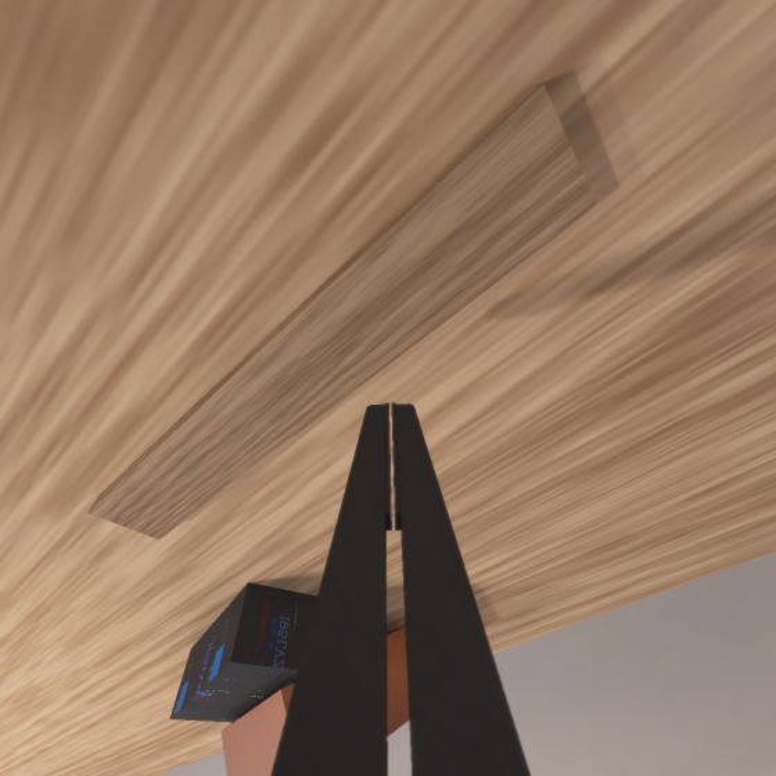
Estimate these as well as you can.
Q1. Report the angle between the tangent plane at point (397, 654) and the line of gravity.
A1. 0 deg

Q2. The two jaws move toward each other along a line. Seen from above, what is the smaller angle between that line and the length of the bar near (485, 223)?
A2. 39 deg

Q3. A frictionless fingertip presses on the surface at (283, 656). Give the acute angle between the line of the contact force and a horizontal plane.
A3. 0 deg

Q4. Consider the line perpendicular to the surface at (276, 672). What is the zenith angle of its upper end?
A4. 2 deg

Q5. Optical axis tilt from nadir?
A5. 38 deg

